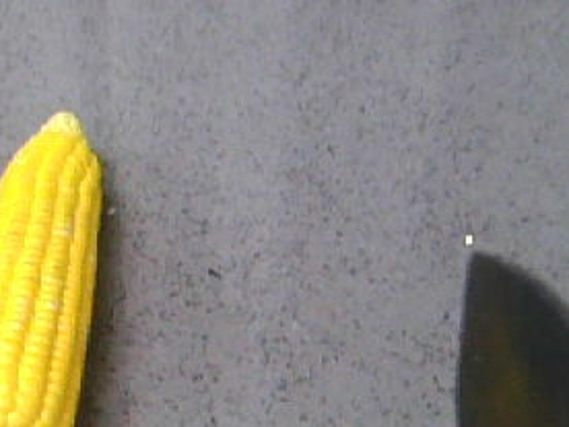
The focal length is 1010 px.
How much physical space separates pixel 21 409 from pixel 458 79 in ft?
1.02

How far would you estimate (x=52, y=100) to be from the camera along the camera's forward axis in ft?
1.64

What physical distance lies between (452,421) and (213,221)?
129 mm

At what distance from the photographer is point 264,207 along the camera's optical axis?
0.45m

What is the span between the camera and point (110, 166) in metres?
0.46

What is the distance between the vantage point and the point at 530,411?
10.4 centimetres

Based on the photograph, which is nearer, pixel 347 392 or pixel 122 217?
pixel 347 392

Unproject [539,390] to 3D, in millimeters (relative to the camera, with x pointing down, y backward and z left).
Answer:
(16, -102, -23)

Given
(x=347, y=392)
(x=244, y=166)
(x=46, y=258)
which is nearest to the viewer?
(x=46, y=258)

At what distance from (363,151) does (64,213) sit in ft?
0.54

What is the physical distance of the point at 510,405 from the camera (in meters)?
0.11

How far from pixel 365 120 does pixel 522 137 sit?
0.237ft

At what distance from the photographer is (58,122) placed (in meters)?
0.43

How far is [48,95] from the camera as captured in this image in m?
0.50

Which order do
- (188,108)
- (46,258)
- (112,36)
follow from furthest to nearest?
(112,36) → (188,108) → (46,258)

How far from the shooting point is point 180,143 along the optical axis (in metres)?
0.48

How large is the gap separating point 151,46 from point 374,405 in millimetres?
255

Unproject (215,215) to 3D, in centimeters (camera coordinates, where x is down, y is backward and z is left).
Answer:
(0.1, -44.0, 3.0)

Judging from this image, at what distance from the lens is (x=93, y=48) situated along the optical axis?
539 millimetres

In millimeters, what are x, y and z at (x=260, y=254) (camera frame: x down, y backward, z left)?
(17, -423, 10)

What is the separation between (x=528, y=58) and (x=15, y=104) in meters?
0.27

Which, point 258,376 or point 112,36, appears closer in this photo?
point 258,376

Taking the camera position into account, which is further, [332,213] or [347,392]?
[332,213]
